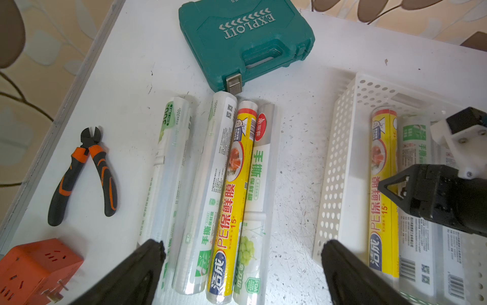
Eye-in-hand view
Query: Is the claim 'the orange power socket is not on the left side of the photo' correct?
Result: No
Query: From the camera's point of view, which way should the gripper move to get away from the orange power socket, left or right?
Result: Right
